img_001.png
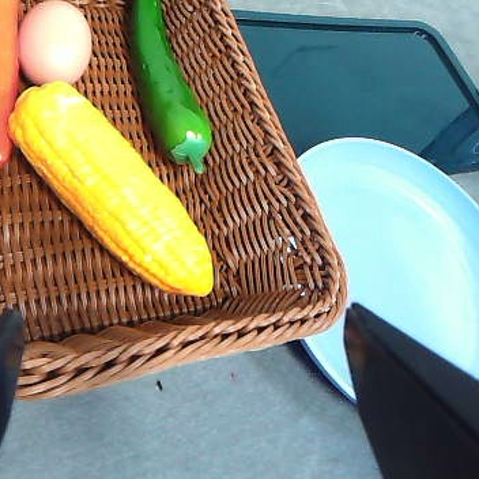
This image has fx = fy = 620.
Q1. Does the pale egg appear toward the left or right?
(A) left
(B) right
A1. (A) left

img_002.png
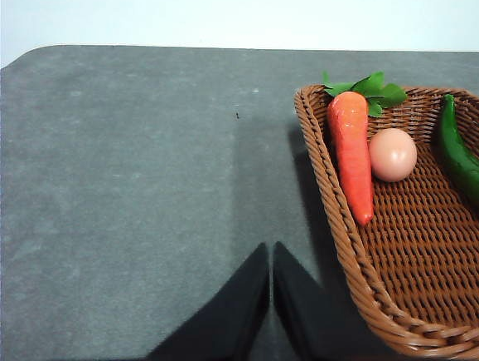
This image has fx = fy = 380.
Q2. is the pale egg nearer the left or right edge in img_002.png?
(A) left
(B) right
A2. (B) right

